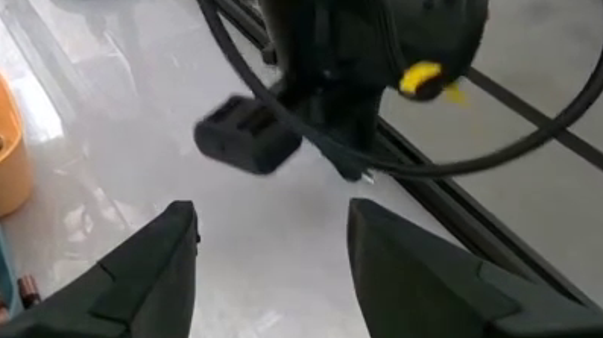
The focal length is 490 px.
(1) How much extra distance from the camera does the spot at pixel (x=474, y=31) have compared with the spot at pixel (x=110, y=266), in cm? Number only.
Solution: 16.3
(2) Can you tell how far the spot at pixel (x=331, y=252) is from the camera, in cm? Number only.
Solution: 32.4
(3) Is the spot at pixel (x=485, y=17) less than 40 centimetres from the camera? Reply YES or NO.
Solution: YES
(4) Estimate depth: the spot at pixel (x=307, y=149). Report lengths in cm. Number only.
Solution: 37.9
(5) Find the depth of the spot at pixel (x=148, y=284). Report lengths in cm. Number only.
Solution: 6.5
(6) Give an estimate of the distance between the spot at pixel (x=331, y=252) and the spot at pixel (x=176, y=47). Report lengths in cm. Number only.
Solution: 24.3
(7) Estimate how far from the lens the spot at pixel (x=176, y=47) is. Report lengths in cm. Number only.
Solution: 44.1
